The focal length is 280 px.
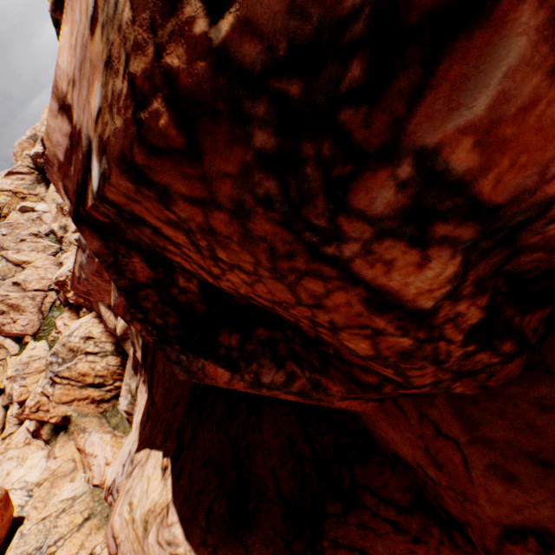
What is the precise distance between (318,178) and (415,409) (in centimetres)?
496

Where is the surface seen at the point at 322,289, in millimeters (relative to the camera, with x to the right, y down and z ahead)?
(486, 127, 3021)

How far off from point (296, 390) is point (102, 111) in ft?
17.6

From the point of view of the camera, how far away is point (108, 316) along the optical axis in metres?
28.2

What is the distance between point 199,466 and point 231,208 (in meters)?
9.99

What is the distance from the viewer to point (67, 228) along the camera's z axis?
148ft

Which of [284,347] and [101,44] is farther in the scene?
[284,347]

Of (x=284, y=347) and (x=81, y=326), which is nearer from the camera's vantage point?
(x=284, y=347)

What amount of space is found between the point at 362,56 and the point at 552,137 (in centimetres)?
144

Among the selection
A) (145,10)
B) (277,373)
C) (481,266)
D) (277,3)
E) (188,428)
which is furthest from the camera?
(188,428)

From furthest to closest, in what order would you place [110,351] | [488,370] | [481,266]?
1. [110,351]
2. [488,370]
3. [481,266]

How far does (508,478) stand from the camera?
156 inches

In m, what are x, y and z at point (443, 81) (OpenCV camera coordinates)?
(1.07, -1.25, 1.78)

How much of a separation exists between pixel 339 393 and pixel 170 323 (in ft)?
11.9

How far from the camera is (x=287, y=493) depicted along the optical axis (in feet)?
25.7

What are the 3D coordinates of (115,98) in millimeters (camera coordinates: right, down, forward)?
(-1580, -1749, 2711)

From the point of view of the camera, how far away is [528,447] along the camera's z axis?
3828 millimetres

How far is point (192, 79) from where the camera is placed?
1.99 m

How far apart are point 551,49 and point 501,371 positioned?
3.85 meters

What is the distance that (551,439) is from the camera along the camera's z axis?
3703 millimetres

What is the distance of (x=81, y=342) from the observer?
102ft

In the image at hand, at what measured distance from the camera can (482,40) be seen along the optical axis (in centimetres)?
167

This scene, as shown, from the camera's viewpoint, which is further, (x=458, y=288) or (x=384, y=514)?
(x=384, y=514)
